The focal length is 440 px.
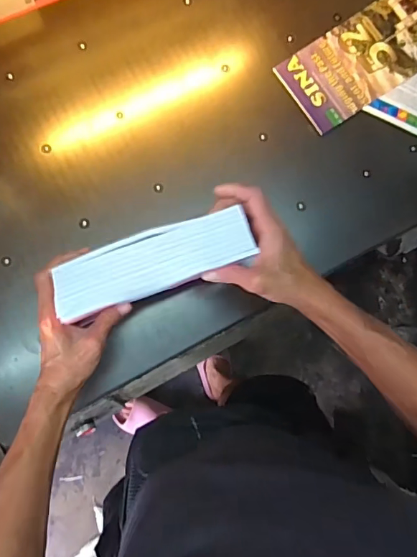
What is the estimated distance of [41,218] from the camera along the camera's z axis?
23.36 inches

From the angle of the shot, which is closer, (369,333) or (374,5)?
(369,333)

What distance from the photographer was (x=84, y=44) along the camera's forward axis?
62.5 cm

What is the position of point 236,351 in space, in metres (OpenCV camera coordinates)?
(0.098, 0.258, 1.564)

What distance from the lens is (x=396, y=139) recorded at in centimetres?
66.6

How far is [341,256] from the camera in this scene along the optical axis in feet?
2.134

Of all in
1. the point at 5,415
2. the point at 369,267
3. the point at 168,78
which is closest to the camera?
the point at 5,415

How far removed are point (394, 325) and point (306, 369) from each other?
1.197 feet

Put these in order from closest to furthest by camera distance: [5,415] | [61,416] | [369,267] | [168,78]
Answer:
[61,416] < [5,415] < [168,78] < [369,267]

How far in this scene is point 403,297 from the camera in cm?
160.7

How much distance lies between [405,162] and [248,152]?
0.778ft

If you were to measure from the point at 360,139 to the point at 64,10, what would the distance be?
0.483 meters

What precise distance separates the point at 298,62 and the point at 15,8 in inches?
16.67

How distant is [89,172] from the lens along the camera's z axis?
60.4cm

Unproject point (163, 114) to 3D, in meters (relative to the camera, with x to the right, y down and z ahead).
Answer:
(-0.067, -0.241, 0.631)

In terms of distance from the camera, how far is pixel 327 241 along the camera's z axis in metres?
0.645

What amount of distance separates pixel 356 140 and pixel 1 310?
1.861 feet

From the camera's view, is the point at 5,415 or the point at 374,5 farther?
the point at 374,5

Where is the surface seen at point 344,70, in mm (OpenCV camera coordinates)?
(207, -319, 665)

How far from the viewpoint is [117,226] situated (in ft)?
1.976

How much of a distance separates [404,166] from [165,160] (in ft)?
1.172

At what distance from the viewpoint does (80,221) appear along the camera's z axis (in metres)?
0.597

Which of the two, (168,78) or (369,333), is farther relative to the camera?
(168,78)
